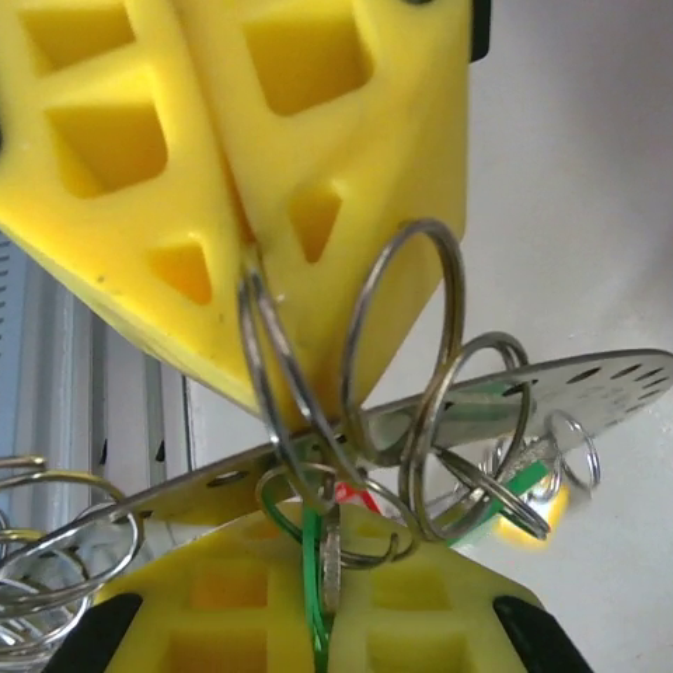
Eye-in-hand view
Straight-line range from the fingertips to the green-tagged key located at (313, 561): 2.5 cm.
